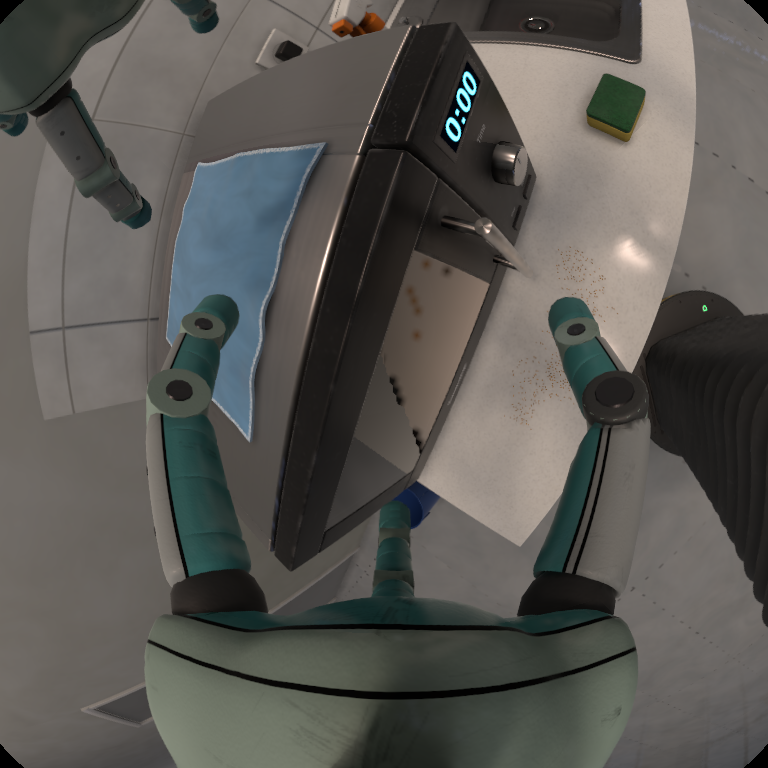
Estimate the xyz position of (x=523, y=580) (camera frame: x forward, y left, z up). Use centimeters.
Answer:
(133.9, -73.6, -103.6)

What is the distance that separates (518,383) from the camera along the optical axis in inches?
15.89

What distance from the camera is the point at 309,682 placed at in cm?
1.9

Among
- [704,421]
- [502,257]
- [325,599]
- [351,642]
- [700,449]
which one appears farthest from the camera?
[325,599]

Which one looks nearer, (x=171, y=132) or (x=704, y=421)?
(x=171, y=132)

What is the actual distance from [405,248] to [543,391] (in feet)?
0.968

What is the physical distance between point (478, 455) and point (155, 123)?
2.274 ft

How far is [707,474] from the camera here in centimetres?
34.2

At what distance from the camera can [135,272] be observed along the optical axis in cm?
35.8

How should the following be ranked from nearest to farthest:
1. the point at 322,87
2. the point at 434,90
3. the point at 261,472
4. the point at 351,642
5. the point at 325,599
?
the point at 351,642 < the point at 434,90 < the point at 322,87 < the point at 261,472 < the point at 325,599

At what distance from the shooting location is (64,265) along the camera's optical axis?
256 mm

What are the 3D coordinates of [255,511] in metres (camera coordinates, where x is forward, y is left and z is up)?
(0.292, 0.133, -0.132)

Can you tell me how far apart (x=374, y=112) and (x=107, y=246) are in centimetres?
42.1

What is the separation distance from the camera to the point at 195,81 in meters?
0.252

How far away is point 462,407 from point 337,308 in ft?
1.039

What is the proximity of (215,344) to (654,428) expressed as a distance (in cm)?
115.7

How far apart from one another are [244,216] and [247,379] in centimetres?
14.0

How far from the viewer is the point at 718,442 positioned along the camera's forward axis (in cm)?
27.8

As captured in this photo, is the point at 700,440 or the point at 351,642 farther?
the point at 700,440

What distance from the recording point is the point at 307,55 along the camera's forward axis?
0.541 feet

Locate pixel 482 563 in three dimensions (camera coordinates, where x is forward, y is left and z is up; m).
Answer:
(1.470, -0.532, -0.970)

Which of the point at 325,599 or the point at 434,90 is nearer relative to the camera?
the point at 434,90

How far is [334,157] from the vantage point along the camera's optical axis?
0.549 feet
